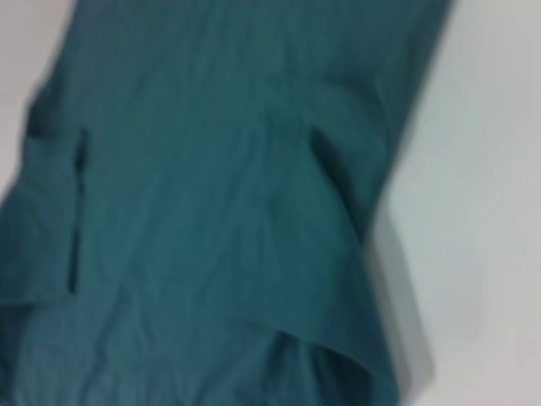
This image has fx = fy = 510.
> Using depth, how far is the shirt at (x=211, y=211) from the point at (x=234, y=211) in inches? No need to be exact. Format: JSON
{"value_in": 1}
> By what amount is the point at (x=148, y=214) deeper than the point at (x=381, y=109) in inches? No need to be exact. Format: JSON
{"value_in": 5}
